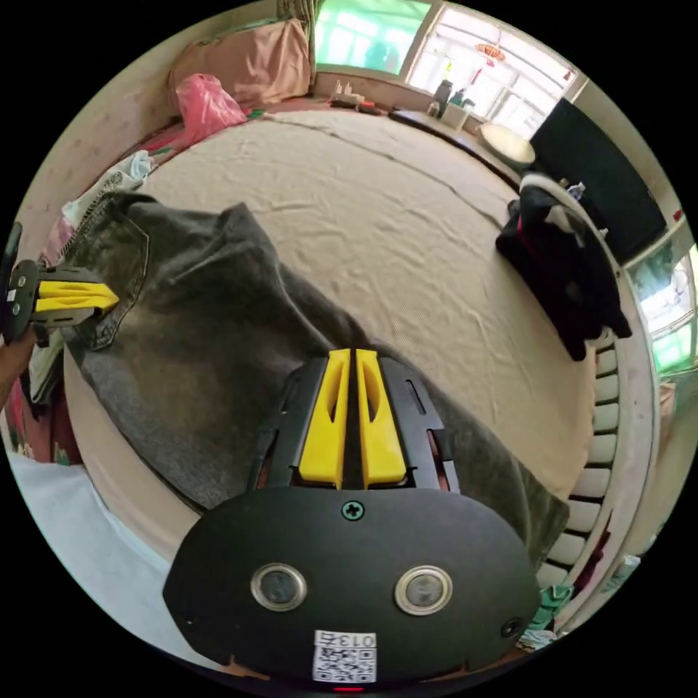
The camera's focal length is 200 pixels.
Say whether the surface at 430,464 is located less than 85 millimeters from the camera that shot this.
yes

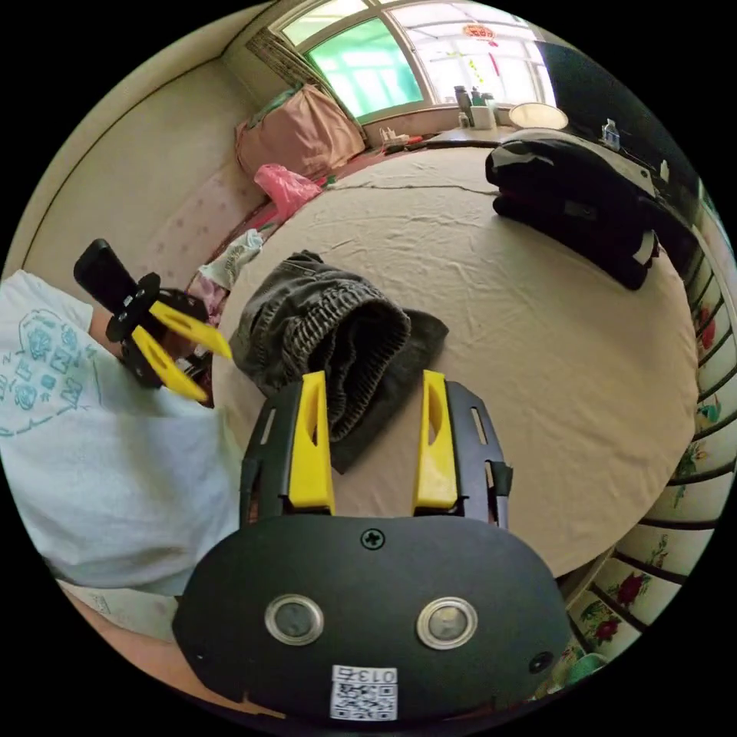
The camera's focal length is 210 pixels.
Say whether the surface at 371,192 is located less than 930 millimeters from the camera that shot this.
yes

